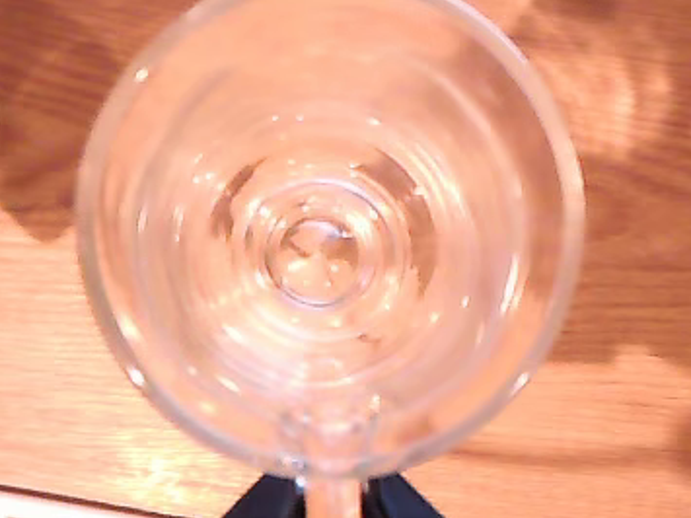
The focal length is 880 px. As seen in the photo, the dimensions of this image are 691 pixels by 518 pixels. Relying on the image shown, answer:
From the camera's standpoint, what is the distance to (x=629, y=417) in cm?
29.1

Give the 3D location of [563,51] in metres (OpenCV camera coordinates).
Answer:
(0.071, -0.068, 0.297)

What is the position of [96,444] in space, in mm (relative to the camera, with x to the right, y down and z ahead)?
(-87, 65, 303)

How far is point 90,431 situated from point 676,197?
0.21m

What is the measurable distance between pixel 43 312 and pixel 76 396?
3.1 cm

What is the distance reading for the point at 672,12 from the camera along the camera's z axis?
0.968 ft

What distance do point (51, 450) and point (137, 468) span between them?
0.102 feet

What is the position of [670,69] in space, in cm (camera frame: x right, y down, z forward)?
(10.5, -6.1, 29.4)

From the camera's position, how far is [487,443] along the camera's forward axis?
29.4 cm

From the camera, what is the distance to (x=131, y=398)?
0.30 m

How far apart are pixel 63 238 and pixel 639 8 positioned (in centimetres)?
20.7

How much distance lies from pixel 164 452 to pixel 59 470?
0.125 feet

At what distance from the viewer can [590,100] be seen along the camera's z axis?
296 millimetres

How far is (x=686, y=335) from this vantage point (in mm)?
291

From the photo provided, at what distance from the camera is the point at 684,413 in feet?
0.95

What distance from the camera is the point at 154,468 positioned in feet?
0.99

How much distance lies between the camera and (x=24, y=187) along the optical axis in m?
0.31

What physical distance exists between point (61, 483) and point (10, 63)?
14.8 centimetres
